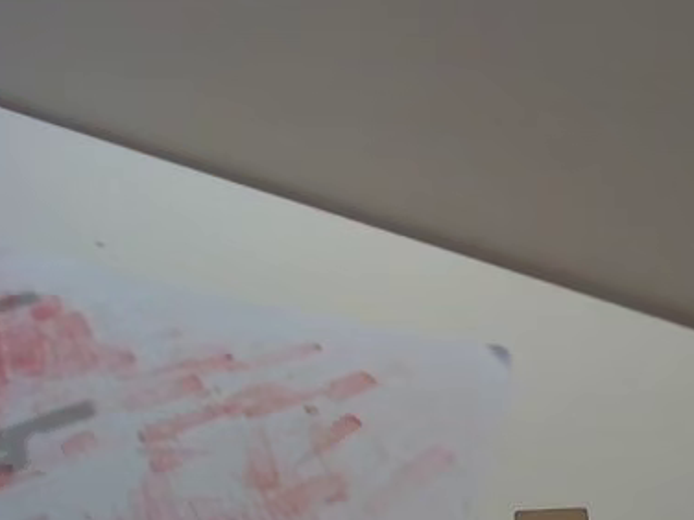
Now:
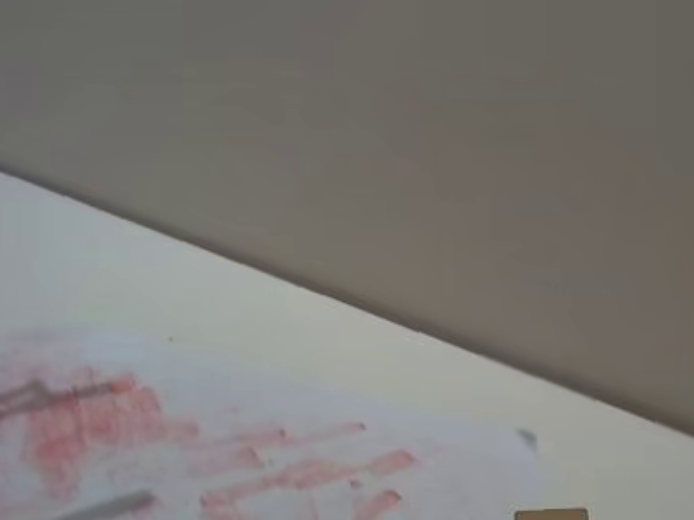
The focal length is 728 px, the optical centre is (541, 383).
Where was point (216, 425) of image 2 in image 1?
[154, 351]
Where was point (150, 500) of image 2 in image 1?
[82, 437]
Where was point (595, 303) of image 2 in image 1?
[571, 202]
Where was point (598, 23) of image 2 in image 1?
out of view
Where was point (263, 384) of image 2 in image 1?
[205, 304]
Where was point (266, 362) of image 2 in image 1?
[209, 280]
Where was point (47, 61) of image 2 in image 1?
out of view
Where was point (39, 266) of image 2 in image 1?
out of view
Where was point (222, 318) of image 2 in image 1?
[158, 232]
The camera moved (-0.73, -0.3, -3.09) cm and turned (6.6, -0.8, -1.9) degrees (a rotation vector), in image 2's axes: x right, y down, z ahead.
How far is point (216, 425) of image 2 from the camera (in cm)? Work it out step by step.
In image 1: (154, 351)
Lens distortion: small
Corrected for the turn = (154, 351) rotated by (-6.6, 0.8, 1.9) degrees = (167, 422)
Disparity in x = 167 - 216 = -49 px
Pixels from centre = 167 - 541 = -374 px
Depth = (focal length * move right - pixels from centre * move ahead) / disparity = (728 * (-0.73) - (-374) * (-3.09)) / (-49) = (-531.44 - 1155.66) / (-49) = -1687.1 / (-49) = 34.4 cm
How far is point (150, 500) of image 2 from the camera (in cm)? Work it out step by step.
In image 1: (82, 437)
Lens distortion: small
Corrected for the turn = (82, 437) rotated by (-6.6, 0.8, 1.9) degrees = (87, 506)
Disparity in x = 87 - 150 = -63 px
Pixels from centre = 87 - 541 = -454 px
Depth = (focal length * move right - pixels from centre * move ahead) / disparity = (728 * (-0.73) - (-454) * (-3.09)) / (-63) = (-531.44 - 1402.86) / (-63) = -1934.3 / (-63) = 30.7 cm
